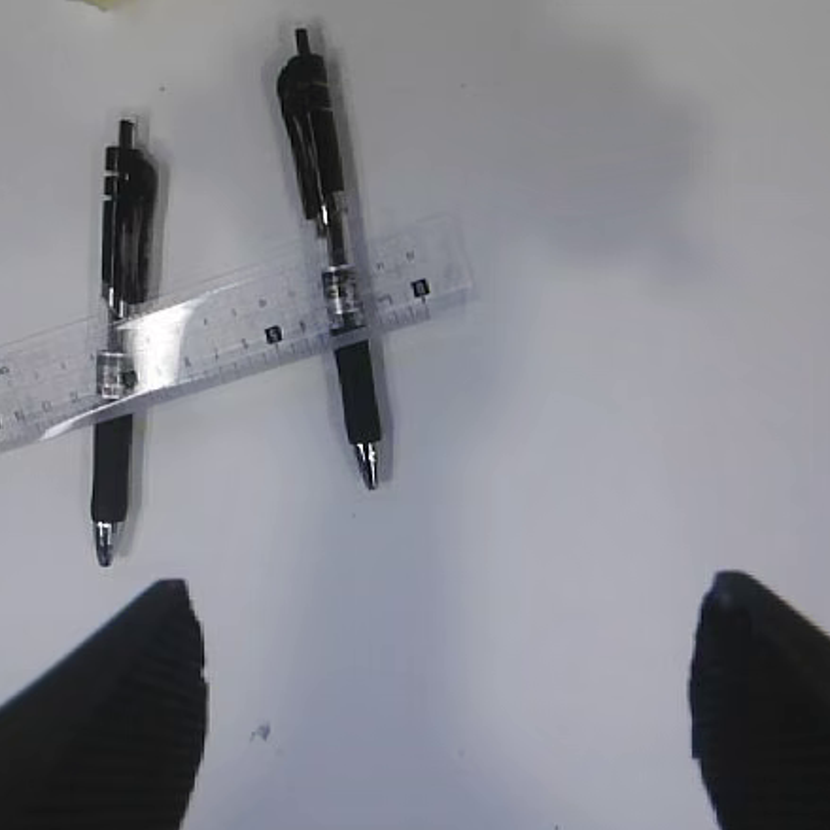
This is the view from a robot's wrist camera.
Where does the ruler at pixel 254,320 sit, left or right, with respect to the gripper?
left
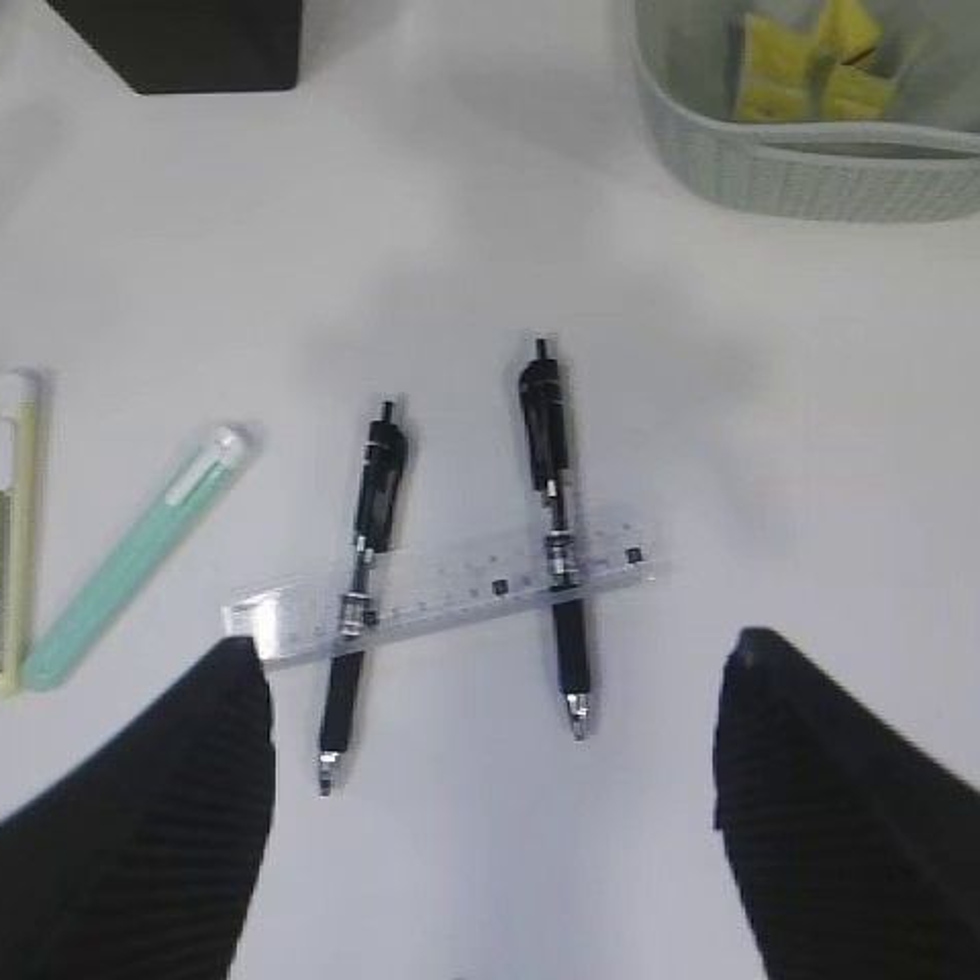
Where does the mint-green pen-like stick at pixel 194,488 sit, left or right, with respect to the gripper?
left
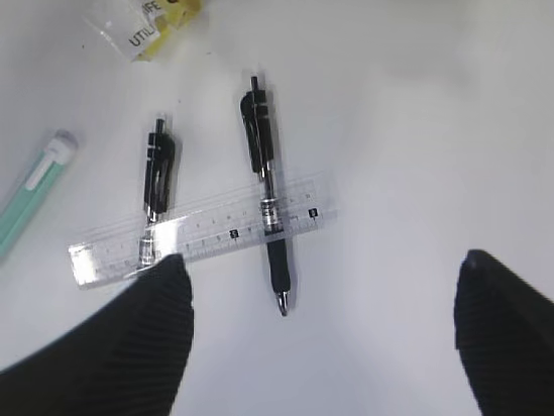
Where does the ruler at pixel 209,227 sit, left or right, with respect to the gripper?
left
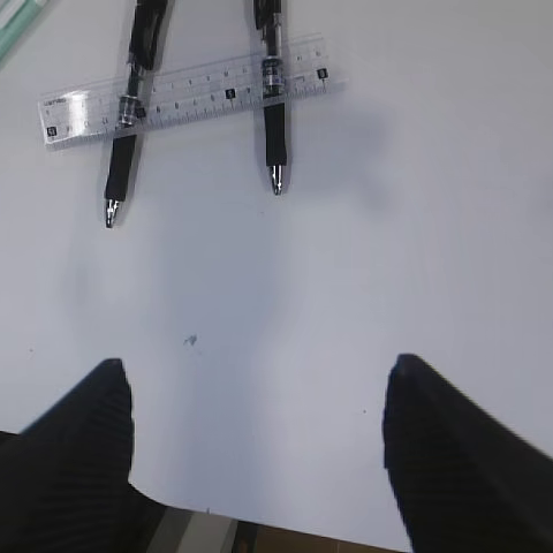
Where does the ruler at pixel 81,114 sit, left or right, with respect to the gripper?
left
